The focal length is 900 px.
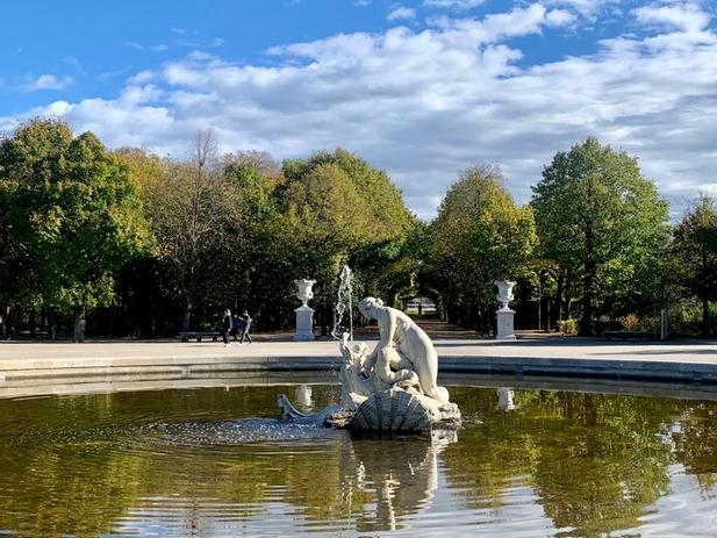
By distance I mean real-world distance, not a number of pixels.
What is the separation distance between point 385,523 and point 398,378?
535 centimetres

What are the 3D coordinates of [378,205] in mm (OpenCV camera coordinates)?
(1273, -4114, 58067)

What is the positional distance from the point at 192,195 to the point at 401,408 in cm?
3109

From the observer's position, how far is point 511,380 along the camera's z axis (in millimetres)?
21146

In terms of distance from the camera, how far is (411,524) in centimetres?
779

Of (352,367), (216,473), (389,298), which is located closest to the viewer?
(216,473)

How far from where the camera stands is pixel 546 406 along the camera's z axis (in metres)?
16.0

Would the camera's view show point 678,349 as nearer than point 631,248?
Yes

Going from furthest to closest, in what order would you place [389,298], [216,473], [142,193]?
1. [389,298]
2. [142,193]
3. [216,473]

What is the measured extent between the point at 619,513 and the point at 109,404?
10.9m

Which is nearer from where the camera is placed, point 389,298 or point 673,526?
point 673,526

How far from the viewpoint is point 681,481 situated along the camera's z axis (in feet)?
30.5

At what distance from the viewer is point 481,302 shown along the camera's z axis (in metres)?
42.0

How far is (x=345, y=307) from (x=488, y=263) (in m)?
7.01

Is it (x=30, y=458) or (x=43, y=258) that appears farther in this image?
(x=43, y=258)

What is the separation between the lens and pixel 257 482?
9.54 metres

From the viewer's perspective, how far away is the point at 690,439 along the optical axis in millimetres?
11972

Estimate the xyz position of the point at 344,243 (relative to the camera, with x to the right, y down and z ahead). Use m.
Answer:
(-0.64, -1.18, 41.79)

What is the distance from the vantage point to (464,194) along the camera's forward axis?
54045 millimetres

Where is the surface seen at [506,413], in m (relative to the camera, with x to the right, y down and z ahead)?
(2.45, 2.39, 14.95)

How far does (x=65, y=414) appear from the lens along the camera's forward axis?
1512cm

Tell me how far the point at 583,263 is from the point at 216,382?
79.5 feet

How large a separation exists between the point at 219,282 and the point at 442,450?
105ft
